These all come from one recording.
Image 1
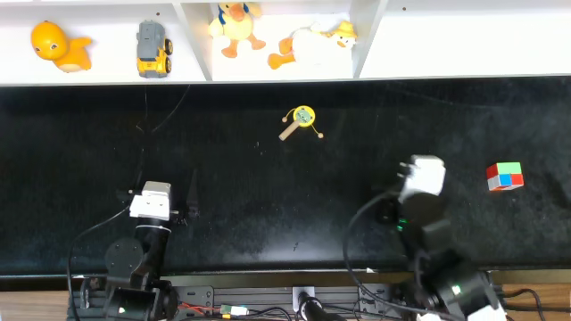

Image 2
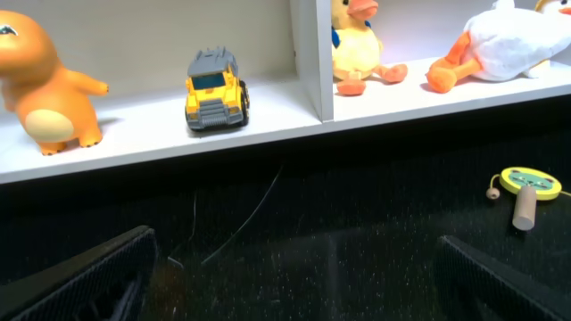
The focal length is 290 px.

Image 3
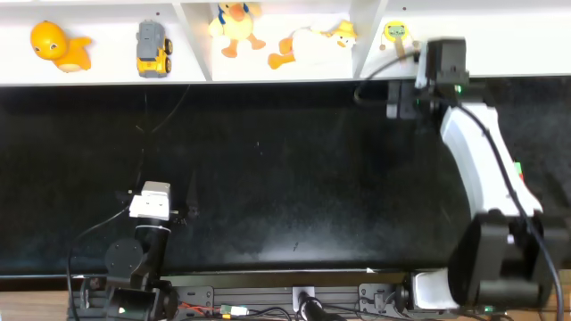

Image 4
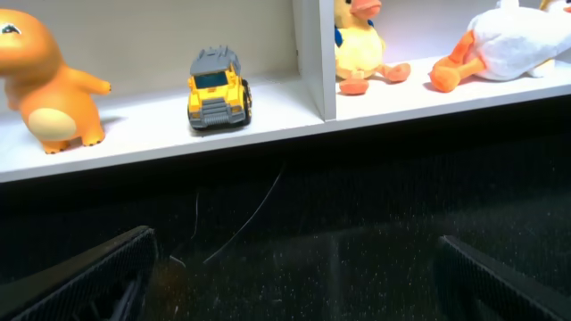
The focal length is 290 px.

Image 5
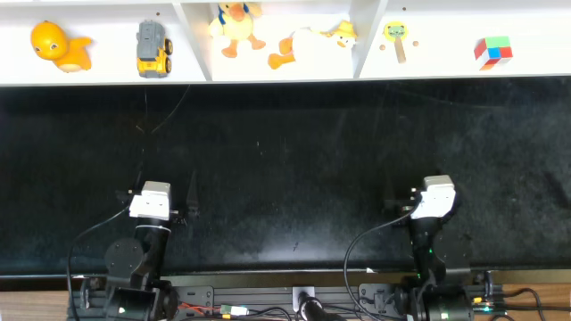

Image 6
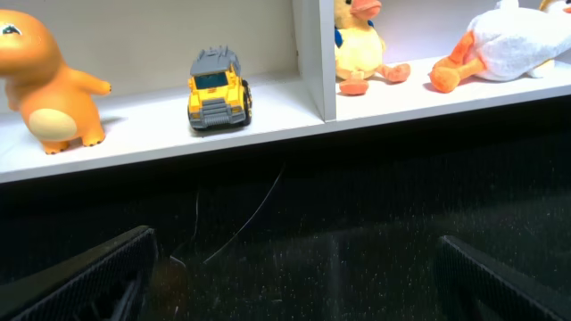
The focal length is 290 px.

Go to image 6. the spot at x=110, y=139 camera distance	329 mm.
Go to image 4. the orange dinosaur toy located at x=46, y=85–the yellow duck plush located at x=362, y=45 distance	351 mm.
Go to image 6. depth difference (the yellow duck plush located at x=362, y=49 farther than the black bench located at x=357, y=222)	61 mm.
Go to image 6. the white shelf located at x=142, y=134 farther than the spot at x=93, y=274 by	259 mm.
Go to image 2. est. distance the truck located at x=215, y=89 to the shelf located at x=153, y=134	94 mm.
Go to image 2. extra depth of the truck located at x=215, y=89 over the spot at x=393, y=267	44 mm.
